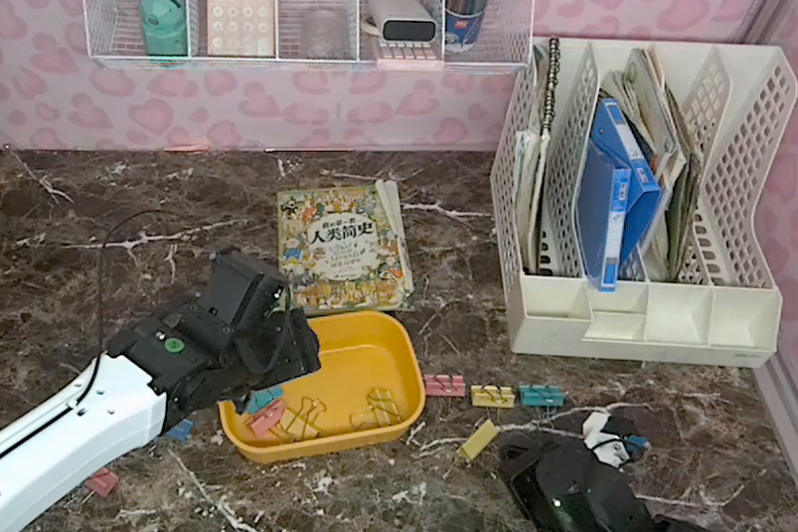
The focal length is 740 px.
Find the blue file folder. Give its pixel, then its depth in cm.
(619, 191), 88.2 cm
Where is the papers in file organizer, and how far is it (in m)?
(646, 94), 0.939 m
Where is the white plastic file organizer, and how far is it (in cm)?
(634, 176), 87.9 cm
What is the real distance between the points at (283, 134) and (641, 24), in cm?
57.1
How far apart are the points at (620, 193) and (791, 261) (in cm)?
36.6
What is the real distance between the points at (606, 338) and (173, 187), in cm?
67.5
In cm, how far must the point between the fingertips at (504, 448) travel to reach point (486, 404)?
8.2
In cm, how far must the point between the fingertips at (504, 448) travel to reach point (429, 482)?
9.9
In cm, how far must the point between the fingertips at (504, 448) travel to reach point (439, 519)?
11.0
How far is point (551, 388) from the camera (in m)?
0.96
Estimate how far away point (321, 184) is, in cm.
119.3
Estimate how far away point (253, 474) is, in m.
0.89
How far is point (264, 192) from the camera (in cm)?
118.5
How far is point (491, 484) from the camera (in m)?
0.88
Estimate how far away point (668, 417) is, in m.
0.94
